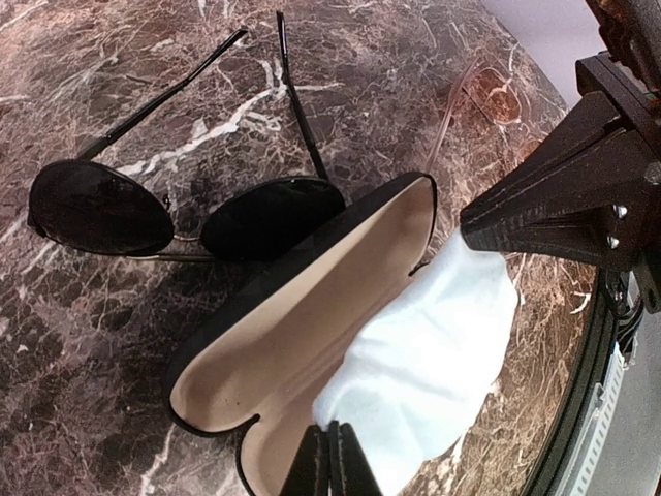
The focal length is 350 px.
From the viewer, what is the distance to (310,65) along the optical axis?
21.5cm

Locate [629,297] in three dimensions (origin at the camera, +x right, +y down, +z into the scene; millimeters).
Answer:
(382, 59, 322)

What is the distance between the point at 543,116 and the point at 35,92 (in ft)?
1.56

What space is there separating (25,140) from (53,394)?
0.13m

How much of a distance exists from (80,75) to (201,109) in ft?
0.26

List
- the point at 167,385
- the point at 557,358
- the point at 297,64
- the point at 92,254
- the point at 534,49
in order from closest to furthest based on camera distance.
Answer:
the point at 167,385
the point at 92,254
the point at 297,64
the point at 557,358
the point at 534,49

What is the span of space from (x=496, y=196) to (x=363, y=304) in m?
0.08

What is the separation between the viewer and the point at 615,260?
4.51 inches

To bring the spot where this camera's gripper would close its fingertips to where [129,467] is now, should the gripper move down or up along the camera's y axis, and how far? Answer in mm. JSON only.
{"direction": "down", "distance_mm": 43}

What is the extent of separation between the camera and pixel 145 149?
15.9 cm

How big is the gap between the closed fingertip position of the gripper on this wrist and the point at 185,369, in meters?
0.05

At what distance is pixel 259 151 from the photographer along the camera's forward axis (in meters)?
0.18

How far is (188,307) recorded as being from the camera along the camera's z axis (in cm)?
15.1

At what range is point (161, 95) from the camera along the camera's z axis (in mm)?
163

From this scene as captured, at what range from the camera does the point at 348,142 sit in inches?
8.29

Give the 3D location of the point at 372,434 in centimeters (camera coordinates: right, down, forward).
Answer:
(1.6, 5.9, 10.3)

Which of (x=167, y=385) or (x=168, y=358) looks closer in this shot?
(x=167, y=385)

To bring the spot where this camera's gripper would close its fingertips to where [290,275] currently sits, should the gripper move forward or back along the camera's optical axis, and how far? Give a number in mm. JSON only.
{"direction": "forward", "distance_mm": 29}

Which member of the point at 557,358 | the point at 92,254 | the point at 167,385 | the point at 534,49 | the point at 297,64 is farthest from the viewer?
the point at 534,49

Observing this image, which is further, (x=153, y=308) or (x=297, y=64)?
(x=297, y=64)

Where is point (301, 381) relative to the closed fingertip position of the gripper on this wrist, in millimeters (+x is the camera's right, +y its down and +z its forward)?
(-12, 7, 63)

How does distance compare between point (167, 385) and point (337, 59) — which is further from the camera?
point (337, 59)

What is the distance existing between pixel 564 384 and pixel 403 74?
0.977 ft

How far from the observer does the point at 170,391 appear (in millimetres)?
101

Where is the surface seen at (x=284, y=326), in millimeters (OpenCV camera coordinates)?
(-15, 31, 143)

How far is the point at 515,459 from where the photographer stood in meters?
0.21

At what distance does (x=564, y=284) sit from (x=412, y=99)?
0.22m
